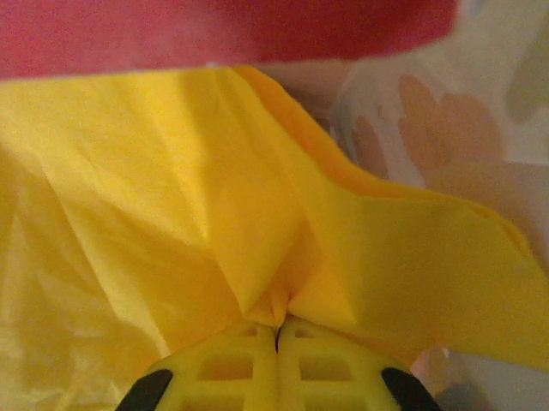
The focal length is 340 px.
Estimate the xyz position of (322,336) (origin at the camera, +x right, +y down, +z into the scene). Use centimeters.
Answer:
(1.2, 2.9, 7.6)

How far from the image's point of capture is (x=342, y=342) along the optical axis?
0.07m

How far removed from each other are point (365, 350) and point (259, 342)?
0.89 inches

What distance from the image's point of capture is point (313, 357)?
70 mm

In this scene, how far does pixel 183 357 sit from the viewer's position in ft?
0.22

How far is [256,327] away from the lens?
0.267ft

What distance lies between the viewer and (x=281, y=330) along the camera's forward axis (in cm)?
8.0

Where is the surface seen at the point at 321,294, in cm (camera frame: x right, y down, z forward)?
(1.3, 2.3, 8.9)

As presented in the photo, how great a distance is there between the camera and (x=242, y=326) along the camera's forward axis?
81 millimetres

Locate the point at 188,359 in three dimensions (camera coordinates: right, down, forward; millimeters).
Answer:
(-16, 30, 67)

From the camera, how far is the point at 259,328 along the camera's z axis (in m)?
0.08

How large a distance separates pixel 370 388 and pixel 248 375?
0.03 metres

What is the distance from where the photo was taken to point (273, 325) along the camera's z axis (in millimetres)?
81

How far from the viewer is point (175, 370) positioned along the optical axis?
0.06 meters
